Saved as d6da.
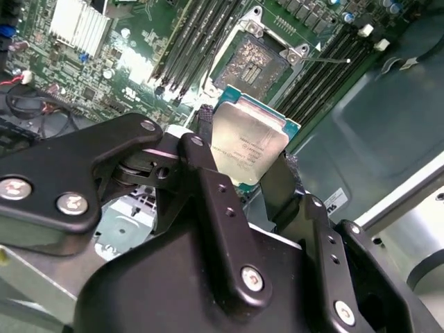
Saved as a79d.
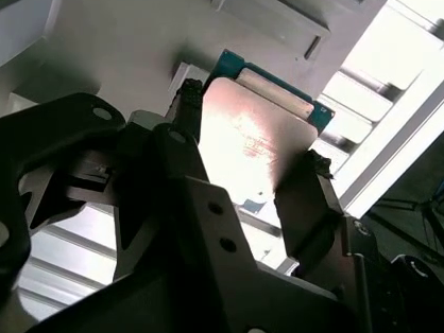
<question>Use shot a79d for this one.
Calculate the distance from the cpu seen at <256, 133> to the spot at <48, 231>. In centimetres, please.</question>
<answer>22.0 cm.</answer>
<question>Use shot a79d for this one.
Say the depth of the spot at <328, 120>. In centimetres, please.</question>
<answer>14.5 cm.</answer>
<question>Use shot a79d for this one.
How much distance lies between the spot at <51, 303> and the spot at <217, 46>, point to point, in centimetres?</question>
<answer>26.2 cm.</answer>
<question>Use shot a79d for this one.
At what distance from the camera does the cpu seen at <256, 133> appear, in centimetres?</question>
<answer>14.5 cm.</answer>
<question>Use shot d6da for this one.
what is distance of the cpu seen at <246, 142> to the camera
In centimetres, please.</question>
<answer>14.7 cm.</answer>
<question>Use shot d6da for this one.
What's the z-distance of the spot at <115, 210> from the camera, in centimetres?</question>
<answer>26.9 cm.</answer>
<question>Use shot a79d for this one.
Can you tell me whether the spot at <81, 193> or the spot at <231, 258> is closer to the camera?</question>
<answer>The spot at <231, 258>.</answer>
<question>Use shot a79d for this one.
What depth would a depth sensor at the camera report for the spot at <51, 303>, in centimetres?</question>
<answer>34.9 cm.</answer>
